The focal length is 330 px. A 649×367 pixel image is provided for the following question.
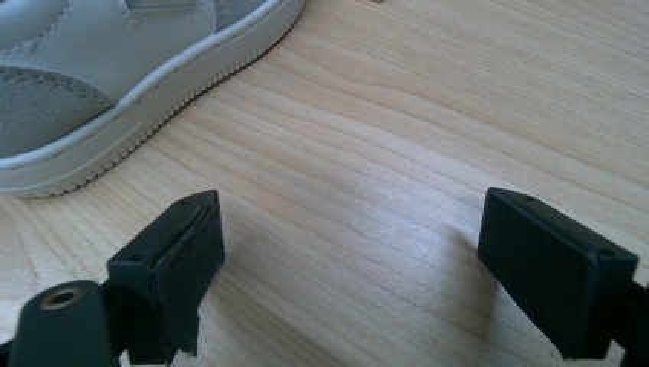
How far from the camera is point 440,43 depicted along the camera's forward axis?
15.0cm

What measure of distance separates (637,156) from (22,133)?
0.197m

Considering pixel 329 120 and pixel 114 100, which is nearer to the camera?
pixel 114 100

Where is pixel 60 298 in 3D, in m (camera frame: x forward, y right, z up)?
(0.055, -0.044, -0.019)

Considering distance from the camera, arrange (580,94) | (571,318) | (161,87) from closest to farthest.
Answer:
1. (571,318)
2. (161,87)
3. (580,94)

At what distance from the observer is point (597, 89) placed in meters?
0.136

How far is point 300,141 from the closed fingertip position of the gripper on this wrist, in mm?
30

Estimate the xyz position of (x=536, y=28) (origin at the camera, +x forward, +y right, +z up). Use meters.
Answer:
(0.155, 0.100, 0.073)

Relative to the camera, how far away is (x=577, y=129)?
0.411 ft

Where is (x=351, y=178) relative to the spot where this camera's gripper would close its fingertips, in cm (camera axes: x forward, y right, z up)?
(0.3, 0.1, 0.8)

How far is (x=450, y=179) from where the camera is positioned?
115 millimetres

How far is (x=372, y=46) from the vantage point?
0.149 metres

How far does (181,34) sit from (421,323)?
0.118 m

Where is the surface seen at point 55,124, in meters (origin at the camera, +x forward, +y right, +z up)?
(0.093, -0.076, 0.017)

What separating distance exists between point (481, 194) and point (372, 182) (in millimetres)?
37

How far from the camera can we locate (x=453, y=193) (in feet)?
0.369

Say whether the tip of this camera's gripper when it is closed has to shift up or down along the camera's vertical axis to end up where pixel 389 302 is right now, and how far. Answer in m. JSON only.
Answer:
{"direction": "down", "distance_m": 0.028}

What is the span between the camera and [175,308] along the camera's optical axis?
62 millimetres

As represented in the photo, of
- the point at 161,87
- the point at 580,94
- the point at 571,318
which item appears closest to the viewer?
the point at 571,318

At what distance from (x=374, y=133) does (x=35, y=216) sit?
11.8 cm

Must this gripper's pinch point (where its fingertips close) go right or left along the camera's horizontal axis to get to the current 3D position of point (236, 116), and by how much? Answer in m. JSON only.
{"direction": "left", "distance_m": 0.043}

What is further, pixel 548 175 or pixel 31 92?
pixel 548 175

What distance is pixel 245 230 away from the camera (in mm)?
106

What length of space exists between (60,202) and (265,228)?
71 millimetres

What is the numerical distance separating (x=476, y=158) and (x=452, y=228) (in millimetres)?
30

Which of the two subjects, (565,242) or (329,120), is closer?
(565,242)

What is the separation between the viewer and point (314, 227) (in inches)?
4.19
